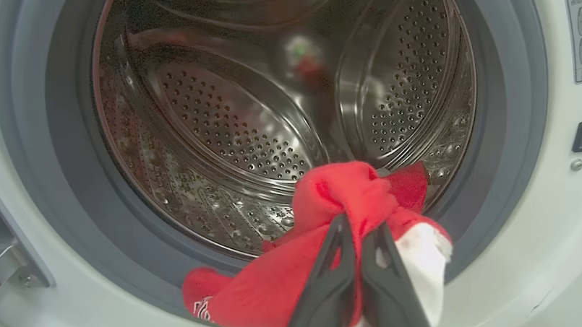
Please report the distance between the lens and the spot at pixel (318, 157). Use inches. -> The spot at pixel (318, 157) sits about 24.9 inches away.
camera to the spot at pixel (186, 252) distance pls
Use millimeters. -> It's 343 millimeters away.
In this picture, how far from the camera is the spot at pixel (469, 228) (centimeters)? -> I'd estimate 25.2 centimeters.
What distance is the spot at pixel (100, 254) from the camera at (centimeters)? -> About 27.4 centimeters from the camera.
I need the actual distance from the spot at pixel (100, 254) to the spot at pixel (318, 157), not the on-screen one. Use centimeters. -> About 41.1 centimeters.
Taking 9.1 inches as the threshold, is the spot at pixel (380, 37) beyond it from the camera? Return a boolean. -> true
